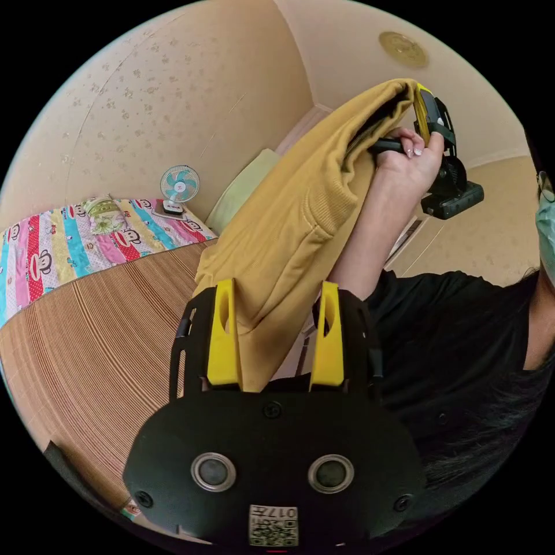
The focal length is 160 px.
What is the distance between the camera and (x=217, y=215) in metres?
2.16

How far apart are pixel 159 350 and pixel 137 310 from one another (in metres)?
0.23

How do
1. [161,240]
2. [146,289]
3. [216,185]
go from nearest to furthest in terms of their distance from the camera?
[146,289] < [161,240] < [216,185]

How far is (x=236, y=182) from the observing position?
6.638ft

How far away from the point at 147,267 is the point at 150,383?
0.68 metres

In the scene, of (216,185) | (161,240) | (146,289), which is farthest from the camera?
(216,185)

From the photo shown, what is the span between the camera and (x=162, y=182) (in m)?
1.09

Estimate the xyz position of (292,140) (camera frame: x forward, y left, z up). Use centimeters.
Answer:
(203.6, -18.2, 231.3)

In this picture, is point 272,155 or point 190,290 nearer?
point 190,290

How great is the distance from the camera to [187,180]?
1180 mm

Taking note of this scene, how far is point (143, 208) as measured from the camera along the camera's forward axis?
109.2 centimetres

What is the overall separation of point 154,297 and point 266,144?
2519 millimetres

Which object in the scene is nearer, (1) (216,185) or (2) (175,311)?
(2) (175,311)

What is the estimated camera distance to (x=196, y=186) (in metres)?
1.28

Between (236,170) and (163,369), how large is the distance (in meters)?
2.40

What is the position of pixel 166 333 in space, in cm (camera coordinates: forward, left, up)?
(62.6, 53.4, -23.1)

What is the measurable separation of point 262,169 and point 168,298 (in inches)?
81.88

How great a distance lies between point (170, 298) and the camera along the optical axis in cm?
76.9

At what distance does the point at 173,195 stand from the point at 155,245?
0.66 metres

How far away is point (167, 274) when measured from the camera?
86.0 centimetres

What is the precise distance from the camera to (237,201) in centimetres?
207.6

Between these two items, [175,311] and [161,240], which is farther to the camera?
[161,240]

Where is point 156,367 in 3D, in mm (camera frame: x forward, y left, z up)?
(488, 500, -337)
